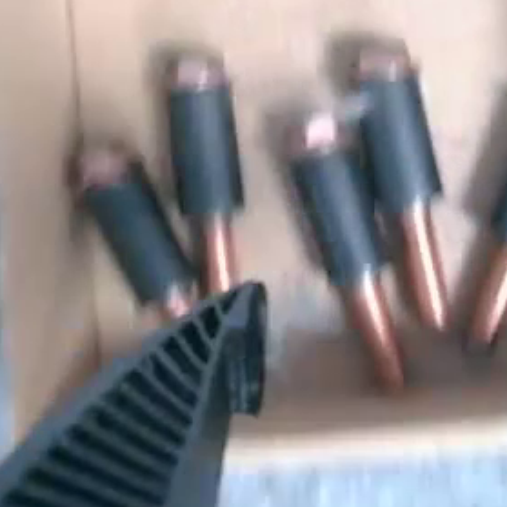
<question>The black cylindrical sleeve at <329, 177> width in m? Tell me briefly.</question>
<answer>Around 0.016m, I'd say.</answer>
<question>Length of the black cylindrical sleeve at <329, 177> (longest side) in m? Answer in a sentence.</question>
<answer>I'd say 0.032m.</answer>
